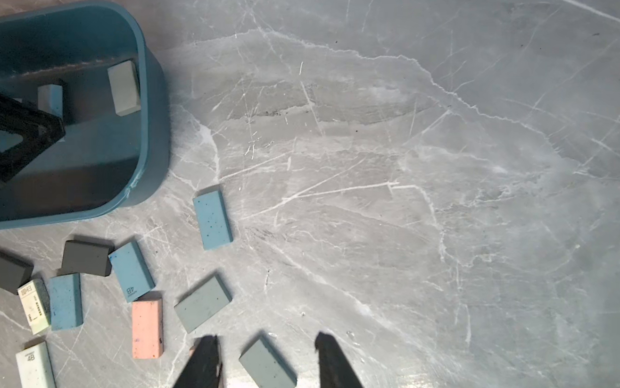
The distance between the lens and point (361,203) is 28 centimetres.
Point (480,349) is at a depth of 28 centimetres.
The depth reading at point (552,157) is 29 centimetres.
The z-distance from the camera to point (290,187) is 28 centimetres.
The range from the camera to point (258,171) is 28 centimetres.
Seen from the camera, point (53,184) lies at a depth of 28 centimetres.
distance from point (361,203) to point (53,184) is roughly 29 centimetres
